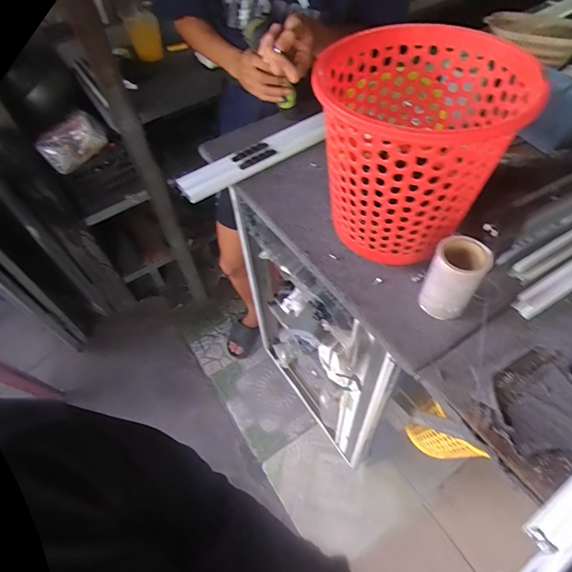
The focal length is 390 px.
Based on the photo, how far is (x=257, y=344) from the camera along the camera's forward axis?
5.213 ft

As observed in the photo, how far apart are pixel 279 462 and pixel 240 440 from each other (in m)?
0.165

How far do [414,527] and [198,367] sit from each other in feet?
3.032

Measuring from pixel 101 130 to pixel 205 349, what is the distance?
889mm

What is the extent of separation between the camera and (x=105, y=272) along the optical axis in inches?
54.26

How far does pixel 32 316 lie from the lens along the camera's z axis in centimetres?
154.6

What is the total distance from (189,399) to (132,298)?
0.510 meters

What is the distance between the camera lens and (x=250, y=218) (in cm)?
84.7

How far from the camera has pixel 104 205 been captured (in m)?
1.222

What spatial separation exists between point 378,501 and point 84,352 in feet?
3.978

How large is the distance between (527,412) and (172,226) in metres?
1.290

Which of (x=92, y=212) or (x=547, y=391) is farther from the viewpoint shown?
(x=92, y=212)

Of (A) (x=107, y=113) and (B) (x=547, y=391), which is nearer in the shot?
(B) (x=547, y=391)

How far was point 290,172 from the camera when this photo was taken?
742 millimetres

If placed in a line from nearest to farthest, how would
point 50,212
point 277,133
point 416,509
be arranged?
point 277,133
point 50,212
point 416,509

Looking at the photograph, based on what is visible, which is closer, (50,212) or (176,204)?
(50,212)

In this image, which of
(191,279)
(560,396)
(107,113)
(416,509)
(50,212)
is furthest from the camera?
(191,279)

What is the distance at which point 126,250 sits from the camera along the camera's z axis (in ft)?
4.689

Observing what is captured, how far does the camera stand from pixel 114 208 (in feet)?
4.153

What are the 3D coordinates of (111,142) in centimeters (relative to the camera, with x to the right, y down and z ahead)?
(-48.3, -39.6, 106.5)

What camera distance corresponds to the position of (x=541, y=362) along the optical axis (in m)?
0.486

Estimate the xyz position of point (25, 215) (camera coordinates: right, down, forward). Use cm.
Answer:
(-72.2, -19.6, 107.1)

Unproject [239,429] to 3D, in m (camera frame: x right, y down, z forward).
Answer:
(-0.167, 0.509, 1.368)
